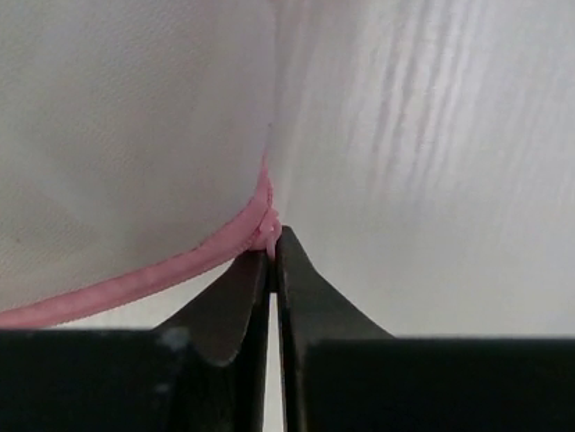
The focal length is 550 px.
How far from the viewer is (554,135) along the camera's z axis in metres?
0.16

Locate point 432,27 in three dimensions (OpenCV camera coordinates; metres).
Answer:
(0.039, -0.051, 0.144)

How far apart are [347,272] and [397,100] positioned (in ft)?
0.19

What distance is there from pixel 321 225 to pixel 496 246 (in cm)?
5.6

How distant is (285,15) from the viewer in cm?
14.1

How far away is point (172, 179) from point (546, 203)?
113 millimetres

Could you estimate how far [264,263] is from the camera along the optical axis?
12.0 cm

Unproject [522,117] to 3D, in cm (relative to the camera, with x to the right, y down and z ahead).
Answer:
(6.8, -2.8, 15.5)

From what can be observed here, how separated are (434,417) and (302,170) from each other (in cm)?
13.2

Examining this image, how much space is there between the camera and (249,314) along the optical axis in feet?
0.29

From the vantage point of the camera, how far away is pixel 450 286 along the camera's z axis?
0.590ft

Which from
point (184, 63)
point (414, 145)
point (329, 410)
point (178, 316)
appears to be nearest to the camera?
point (329, 410)

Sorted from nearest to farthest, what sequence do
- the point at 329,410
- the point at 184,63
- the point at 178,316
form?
the point at 329,410 < the point at 178,316 < the point at 184,63

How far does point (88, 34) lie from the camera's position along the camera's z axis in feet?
0.42

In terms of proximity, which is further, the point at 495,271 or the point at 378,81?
the point at 495,271

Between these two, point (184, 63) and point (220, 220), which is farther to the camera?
point (220, 220)

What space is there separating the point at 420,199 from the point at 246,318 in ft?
0.31

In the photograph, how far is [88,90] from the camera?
5.34 inches

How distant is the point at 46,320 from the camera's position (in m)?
0.15

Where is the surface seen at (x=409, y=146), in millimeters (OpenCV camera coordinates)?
(35, -20, 158)

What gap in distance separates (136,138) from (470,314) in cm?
12.2

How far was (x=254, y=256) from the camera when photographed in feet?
0.40

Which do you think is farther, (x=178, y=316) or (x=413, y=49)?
(x=413, y=49)
